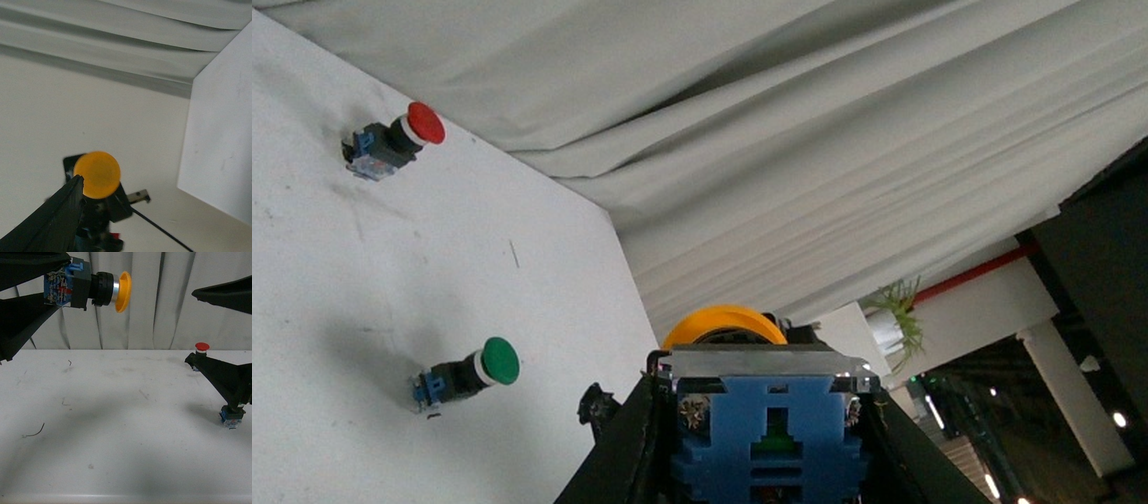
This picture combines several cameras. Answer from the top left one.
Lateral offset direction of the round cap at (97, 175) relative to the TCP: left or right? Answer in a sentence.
Compared with the jaws, the round cap at (97, 175) is off to the left.
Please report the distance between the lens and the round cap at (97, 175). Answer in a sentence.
The range from the camera to the round cap at (97, 175) is 18.4 centimeters.
